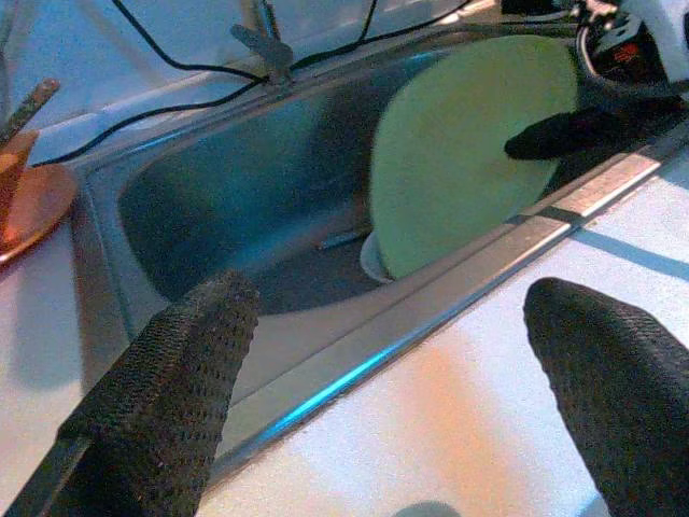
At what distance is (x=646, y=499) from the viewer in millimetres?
62

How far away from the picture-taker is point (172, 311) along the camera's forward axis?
79mm

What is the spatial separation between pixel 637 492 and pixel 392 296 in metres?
0.136

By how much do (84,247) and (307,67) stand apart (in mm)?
382

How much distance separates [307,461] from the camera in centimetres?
14.5

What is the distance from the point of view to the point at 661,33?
0.813 ft

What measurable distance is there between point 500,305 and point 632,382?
11.6 centimetres

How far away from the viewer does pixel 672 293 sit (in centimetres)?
16.6

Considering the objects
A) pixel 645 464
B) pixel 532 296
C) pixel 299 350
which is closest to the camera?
pixel 645 464

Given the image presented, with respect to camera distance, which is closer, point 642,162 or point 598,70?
point 642,162

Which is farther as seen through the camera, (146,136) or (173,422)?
(146,136)

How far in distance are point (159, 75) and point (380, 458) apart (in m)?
0.508

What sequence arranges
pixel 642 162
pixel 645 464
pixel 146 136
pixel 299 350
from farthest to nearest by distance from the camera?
pixel 146 136
pixel 642 162
pixel 299 350
pixel 645 464

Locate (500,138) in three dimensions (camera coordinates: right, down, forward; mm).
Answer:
(124, -99, 352)

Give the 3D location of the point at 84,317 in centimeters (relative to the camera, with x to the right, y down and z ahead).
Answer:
(-14.5, 3.1, 24.2)

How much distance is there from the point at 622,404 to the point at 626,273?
0.133 m

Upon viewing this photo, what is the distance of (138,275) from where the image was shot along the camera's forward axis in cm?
26.8

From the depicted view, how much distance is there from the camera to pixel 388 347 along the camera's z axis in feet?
0.568

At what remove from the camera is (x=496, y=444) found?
0.443 ft

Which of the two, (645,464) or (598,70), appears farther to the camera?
(598,70)

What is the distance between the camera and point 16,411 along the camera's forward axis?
7.59 inches

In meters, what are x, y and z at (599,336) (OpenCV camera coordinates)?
(0.043, 0.013, 0.074)

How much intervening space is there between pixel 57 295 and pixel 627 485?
0.983ft
